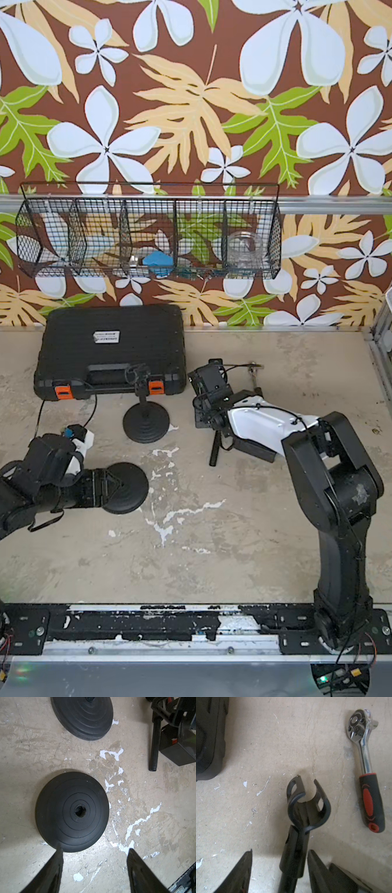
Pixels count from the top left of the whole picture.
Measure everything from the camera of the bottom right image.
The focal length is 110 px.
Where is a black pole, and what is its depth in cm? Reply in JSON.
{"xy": [292, 859], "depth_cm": 10.1}
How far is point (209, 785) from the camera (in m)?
0.145
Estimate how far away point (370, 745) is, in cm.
16.4
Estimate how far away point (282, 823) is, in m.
0.140
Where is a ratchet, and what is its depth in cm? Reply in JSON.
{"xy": [366, 765], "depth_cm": 14.1}
